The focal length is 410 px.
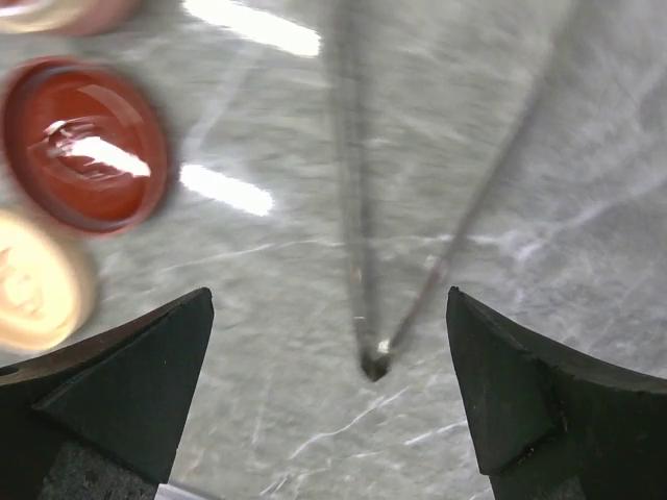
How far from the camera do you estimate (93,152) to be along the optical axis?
27.6 cm

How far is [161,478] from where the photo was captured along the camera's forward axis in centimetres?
10.9

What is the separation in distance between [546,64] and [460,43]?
0.05 m

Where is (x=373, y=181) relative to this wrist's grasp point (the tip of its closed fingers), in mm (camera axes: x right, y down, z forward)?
(26, -61, 116)

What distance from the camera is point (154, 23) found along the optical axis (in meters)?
0.25

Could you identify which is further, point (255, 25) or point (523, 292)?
point (523, 292)

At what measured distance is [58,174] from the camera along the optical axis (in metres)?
0.28

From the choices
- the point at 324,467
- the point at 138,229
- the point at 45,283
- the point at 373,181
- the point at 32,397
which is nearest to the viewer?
the point at 32,397

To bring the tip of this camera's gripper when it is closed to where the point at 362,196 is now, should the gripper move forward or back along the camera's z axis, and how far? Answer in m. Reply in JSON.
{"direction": "forward", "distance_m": 0.121}

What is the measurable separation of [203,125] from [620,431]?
270mm

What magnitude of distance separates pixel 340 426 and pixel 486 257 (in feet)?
0.60

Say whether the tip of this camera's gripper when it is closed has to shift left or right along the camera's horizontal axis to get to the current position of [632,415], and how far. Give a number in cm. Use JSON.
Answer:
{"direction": "right", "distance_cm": 4.3}

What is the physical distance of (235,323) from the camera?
316 mm

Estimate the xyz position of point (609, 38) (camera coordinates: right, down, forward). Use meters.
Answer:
(0.147, -0.115, 0.222)

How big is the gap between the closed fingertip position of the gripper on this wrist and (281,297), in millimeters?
160

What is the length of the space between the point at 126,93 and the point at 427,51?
0.613ft

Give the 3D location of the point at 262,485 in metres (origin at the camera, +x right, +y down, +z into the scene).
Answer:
(-0.072, 0.218, 0.371)

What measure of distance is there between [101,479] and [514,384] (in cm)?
8.9

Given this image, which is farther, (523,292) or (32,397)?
(523,292)

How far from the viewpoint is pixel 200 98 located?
10.35 inches

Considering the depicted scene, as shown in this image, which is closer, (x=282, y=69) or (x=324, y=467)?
(x=282, y=69)

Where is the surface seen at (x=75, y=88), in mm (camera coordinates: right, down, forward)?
(-171, -103, 261)

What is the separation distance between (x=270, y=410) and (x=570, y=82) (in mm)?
318

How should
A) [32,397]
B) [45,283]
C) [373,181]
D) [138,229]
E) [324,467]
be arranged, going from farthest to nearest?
[324,467], [45,283], [138,229], [373,181], [32,397]

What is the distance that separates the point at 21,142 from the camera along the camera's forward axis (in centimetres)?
27.6

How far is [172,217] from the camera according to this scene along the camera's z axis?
0.29 metres

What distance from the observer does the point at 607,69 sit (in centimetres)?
22.7
